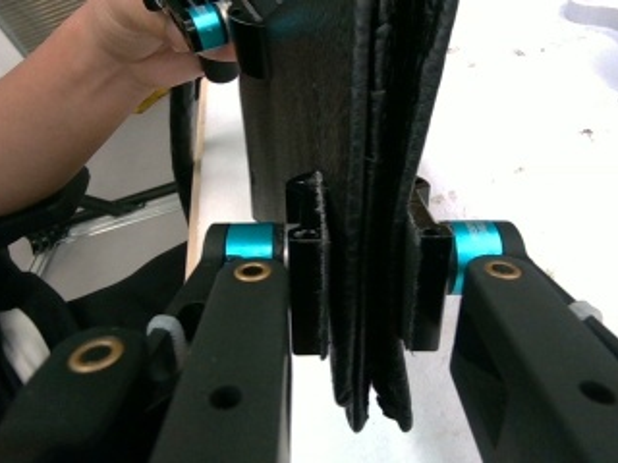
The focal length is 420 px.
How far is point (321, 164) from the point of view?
0.329ft

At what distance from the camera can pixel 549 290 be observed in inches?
2.73

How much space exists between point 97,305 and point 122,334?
369mm

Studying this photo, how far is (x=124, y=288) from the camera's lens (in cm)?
39.9

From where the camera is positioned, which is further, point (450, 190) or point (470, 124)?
point (470, 124)

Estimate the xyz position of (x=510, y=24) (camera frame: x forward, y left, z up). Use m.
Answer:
(0.374, -0.183, 0.189)

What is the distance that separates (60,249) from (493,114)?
149.3 cm

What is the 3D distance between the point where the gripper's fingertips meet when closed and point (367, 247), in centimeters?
2.2

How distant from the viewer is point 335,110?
0.09 m

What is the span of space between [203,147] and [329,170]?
316 millimetres

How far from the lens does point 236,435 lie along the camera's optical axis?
46mm

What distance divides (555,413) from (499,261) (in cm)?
3.5

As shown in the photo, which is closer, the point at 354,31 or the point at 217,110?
the point at 354,31

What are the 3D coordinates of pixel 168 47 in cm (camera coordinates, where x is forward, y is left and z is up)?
(28.8, 9.5, 12.6)

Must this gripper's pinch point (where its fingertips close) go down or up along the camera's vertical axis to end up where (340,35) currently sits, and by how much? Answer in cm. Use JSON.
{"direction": "up", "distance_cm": 4.3}

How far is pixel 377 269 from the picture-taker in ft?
0.30

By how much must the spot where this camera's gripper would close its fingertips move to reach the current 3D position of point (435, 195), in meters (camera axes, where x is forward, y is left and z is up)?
(0.139, -0.064, 0.028)

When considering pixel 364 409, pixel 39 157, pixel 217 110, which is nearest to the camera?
pixel 364 409

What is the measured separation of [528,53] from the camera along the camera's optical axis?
0.33 m

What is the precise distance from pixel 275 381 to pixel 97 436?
21 mm

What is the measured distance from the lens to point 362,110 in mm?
78

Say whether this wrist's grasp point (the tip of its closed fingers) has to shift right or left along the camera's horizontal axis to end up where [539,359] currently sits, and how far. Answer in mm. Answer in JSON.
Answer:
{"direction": "right", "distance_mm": 19}

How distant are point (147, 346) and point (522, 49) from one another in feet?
1.24

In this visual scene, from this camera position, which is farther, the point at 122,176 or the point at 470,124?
the point at 122,176

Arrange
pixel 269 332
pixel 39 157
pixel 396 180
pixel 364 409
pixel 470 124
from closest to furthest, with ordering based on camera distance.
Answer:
pixel 269 332 → pixel 396 180 → pixel 364 409 → pixel 470 124 → pixel 39 157

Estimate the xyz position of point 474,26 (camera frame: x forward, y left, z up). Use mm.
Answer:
(393, -157, 196)

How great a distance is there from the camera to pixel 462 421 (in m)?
0.16
